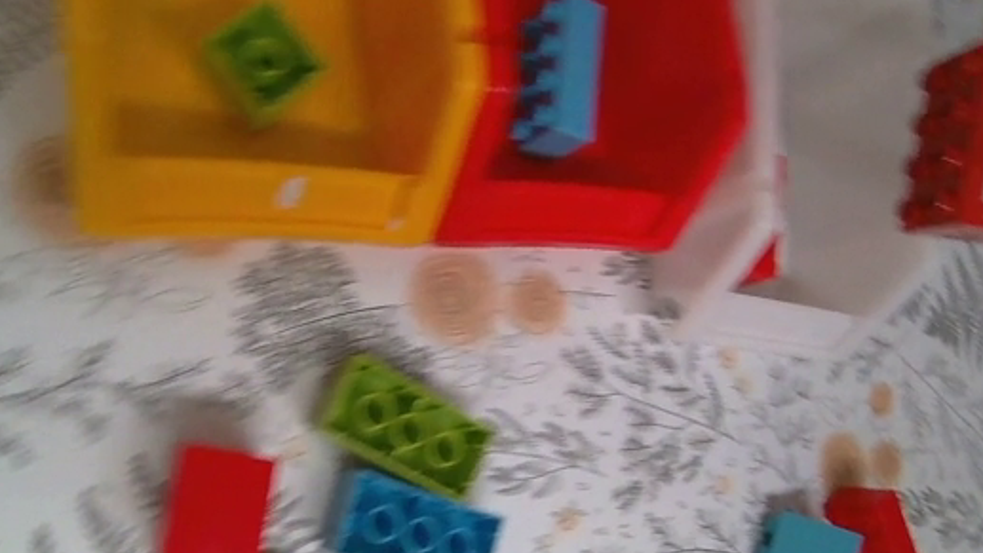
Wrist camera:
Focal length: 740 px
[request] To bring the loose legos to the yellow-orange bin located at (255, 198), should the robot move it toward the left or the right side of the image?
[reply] Left
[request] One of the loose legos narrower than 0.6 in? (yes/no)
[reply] No
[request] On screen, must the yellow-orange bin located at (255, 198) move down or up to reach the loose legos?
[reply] Down
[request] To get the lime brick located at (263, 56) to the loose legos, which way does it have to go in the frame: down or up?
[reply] Down
